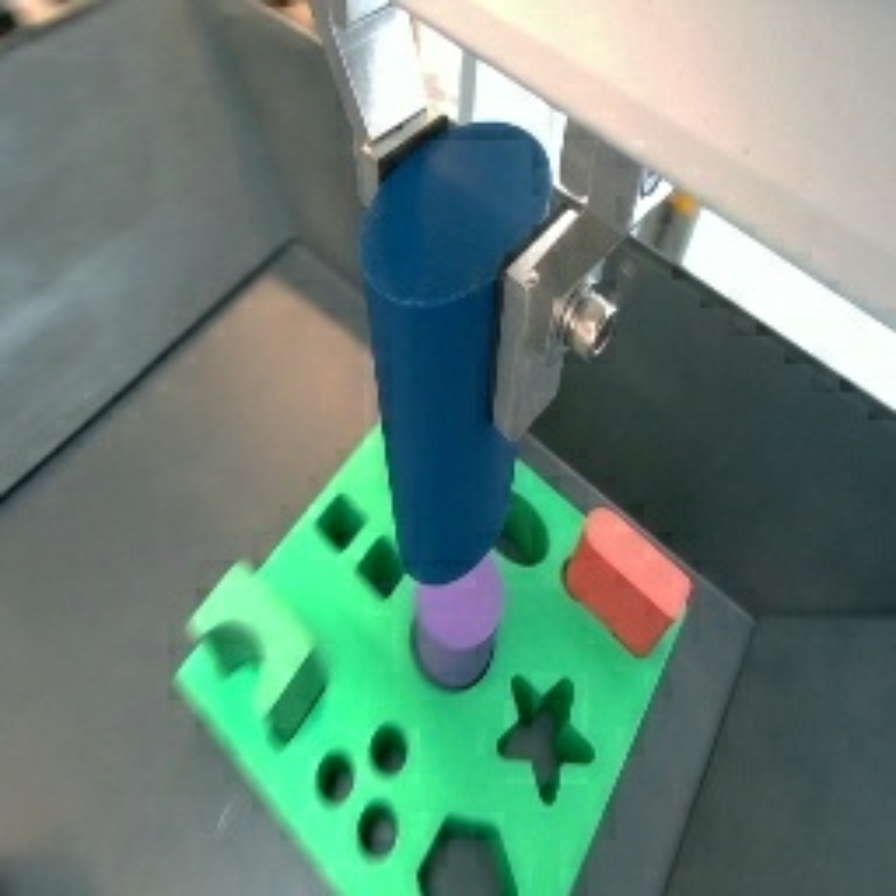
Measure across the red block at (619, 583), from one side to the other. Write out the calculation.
True size ≈ 5.1 cm
Edges: (593, 610), (655, 548)
Size in the image = √((655 − 593)² + (610 − 548)²) = 88 px
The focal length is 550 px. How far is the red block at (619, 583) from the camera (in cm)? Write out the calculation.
Depth = focal length × true size ÷ size in the image = 550 × 5.1 ÷ 88 = 31.9 cm
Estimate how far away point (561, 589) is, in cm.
35.9
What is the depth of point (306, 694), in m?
0.303
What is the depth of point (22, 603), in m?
0.390
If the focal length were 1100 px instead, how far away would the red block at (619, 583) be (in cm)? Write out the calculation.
Depth = focal length × true size ÷ size in the image = 1100 × 5.1 ÷ 88 = 63.8 cm
